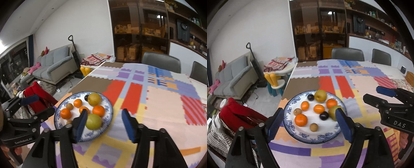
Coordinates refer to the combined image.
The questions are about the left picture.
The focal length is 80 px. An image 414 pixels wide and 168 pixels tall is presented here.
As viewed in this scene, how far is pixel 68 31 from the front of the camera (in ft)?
4.984

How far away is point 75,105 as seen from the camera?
0.274m

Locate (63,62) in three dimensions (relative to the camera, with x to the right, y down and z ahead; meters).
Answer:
(-0.949, -0.616, 1.599)

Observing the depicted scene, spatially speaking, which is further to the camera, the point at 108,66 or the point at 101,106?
the point at 108,66

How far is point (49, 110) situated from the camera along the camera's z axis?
0.108 meters

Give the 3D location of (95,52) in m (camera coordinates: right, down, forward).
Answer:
(-0.201, -0.820, 1.651)

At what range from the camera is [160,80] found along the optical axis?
14.33 inches

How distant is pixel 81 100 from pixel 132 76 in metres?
0.296

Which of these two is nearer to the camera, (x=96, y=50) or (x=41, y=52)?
(x=96, y=50)

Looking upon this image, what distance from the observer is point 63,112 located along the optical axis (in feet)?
0.760

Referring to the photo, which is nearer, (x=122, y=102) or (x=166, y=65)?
(x=122, y=102)

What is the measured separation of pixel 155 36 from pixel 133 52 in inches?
18.14

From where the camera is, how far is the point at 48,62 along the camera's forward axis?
2210mm

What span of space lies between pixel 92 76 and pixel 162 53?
587 millimetres

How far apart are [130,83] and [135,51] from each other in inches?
38.61

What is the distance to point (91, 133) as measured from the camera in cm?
19.6

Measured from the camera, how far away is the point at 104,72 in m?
0.493

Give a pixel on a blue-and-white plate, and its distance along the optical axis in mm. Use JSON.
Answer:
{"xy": [110, 104], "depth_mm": 270}
